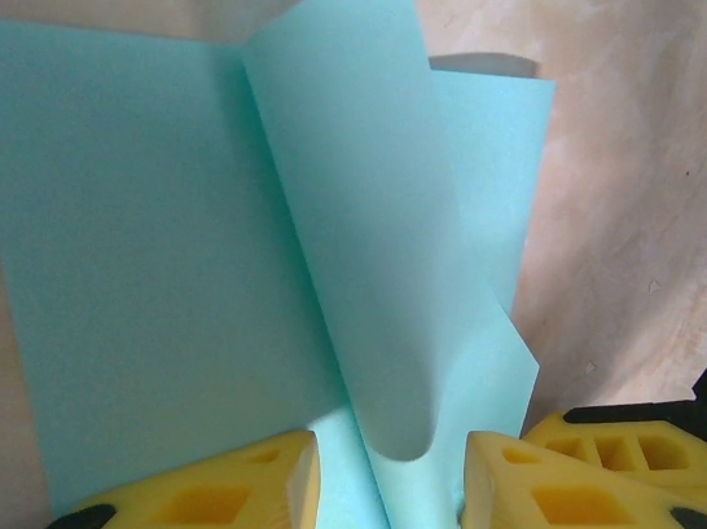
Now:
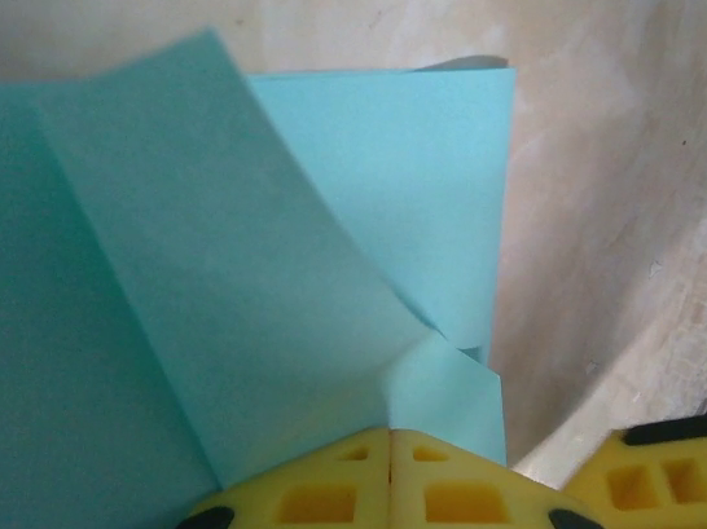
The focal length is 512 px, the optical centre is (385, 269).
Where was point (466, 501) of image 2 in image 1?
moved
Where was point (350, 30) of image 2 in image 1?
[431, 25]
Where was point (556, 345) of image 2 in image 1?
[561, 336]
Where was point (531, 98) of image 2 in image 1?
[559, 106]
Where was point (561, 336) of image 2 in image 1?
[566, 329]
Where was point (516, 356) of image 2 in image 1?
[526, 335]
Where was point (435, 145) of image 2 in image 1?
[482, 128]
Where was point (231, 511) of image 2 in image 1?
on the gripper
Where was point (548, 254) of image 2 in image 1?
[561, 247]
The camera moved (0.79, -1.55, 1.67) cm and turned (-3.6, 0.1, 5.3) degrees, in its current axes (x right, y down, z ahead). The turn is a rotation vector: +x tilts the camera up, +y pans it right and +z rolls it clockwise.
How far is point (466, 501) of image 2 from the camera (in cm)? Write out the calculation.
Same point in image 1: it moved, so can't triangulate
Estimated depth ~ 7.3 cm
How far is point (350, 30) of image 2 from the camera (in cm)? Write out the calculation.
Same point in image 1: (431, 25)
Lens distortion: small
With the camera's turn undone = (431, 25) rotated by (3.6, -0.1, -5.3) degrees = (407, -19)
Disparity in x = 407 - 350 = 57 px
Pixels from centre = 407 - 385 = 22 px
Depth = (focal length * move right - pixels from centre * move ahead) / disparity = (512 * 0.79 - 22 * 1.67) / 57 = (404.48 - 36.74) / 57 = 367.74 / 57 = 6.5 cm
